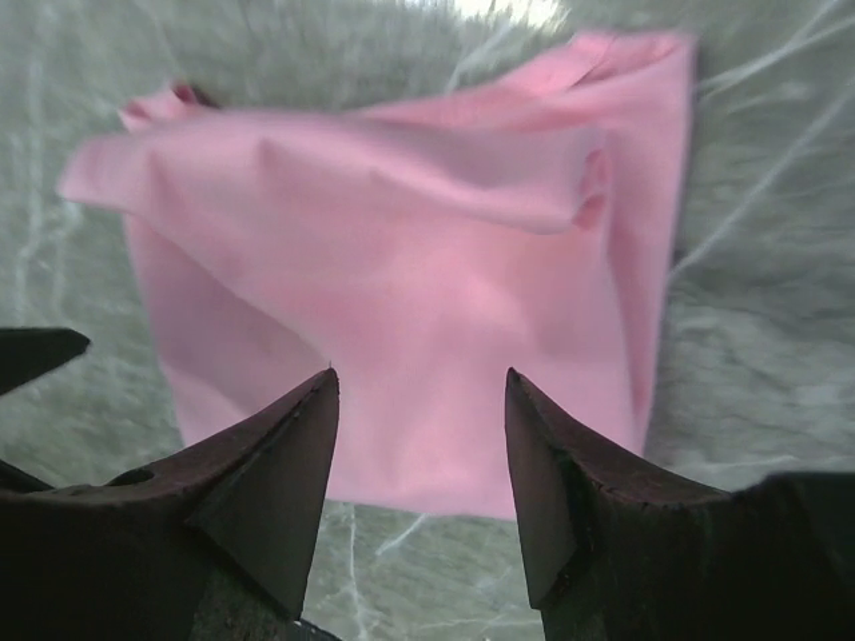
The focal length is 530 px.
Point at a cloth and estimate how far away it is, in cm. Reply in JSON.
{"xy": [429, 246], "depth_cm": 19.6}
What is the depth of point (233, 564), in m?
0.074
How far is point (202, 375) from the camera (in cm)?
24.6
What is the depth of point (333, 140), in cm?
16.2
